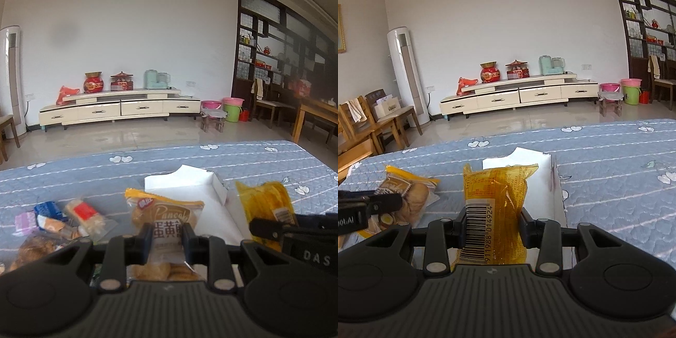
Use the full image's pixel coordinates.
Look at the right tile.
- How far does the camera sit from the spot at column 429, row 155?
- 54.9 cm.
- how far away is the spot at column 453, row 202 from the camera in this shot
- 35.1 cm.
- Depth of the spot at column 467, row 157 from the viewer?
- 49.7 cm.
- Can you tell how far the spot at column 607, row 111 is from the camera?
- 180.6 cm.
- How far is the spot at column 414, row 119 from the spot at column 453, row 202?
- 256.1 cm.
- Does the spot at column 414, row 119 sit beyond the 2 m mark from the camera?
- Yes.
